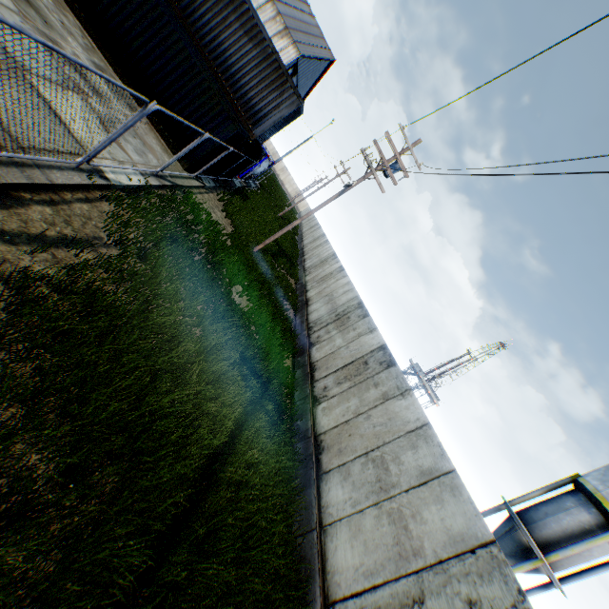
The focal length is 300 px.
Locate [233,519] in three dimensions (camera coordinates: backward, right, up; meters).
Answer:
(-4.84, -1.13, -3.41)

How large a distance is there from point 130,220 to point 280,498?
7056 millimetres

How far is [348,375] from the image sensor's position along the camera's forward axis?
9.89 metres

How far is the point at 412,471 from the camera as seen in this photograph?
6.09 metres

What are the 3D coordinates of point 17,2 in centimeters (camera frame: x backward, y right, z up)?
(-792, -746, 786)

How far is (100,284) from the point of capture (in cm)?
514

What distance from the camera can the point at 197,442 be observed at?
5.20 meters

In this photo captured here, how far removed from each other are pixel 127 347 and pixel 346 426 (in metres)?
5.68

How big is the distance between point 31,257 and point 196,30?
14.2 meters

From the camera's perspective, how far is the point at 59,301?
14.5 ft

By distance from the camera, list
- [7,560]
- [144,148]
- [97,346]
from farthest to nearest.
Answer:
[144,148] > [97,346] > [7,560]

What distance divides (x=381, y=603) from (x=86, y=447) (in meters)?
4.85

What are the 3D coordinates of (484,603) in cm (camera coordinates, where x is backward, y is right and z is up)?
(-405, 240, -398)

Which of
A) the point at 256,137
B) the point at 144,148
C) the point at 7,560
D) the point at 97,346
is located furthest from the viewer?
the point at 256,137

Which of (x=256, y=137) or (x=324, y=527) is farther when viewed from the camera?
(x=256, y=137)

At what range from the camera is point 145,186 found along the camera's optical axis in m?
8.91

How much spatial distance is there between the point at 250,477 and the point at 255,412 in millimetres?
1550

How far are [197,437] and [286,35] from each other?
42648 mm

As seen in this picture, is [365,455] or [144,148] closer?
[365,455]

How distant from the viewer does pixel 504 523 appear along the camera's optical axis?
19.5m

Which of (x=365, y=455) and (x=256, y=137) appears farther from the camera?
(x=256, y=137)

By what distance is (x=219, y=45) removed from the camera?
13.5 meters

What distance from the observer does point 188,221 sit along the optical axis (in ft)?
34.3
